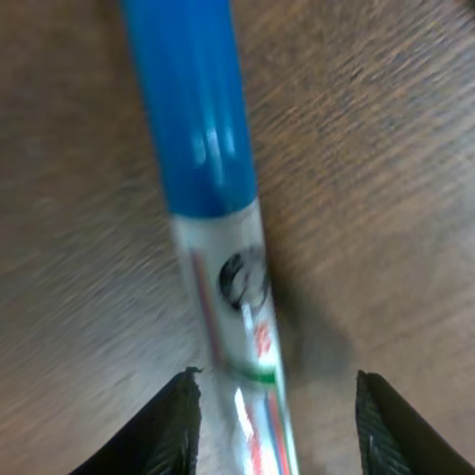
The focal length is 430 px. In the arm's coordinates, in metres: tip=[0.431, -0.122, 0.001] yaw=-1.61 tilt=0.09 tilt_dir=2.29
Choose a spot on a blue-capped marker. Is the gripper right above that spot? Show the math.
Blue-capped marker: pixel (180, 28)
Going straight down, the gripper lands at: (279, 393)
Error right in the image ~ -0.012 m
Error up in the image ~ 0.073 m
Image right, in the arm's axes = (cos(yaw), sin(yaw)) = (cos(-1.61), sin(-1.61)) = (-0.039, -0.999)
Image up, in the arm's axes = (-sin(yaw), cos(yaw)) = (0.999, -0.039)
Move = error right * image right + error up * image up = -0.012 * (-0.039, -0.999) + 0.073 * (0.999, -0.039) = (0.073, 0.009) m
Goal = tip + move = (0.431, -0.122) + (0.073, 0.009) = (0.504, -0.113) m
Distance to move = sqrt(0.073**2 + 0.009**2) = 0.074 m
Lined up (within 0.02 m)? 0.074 >= 0.02, so no
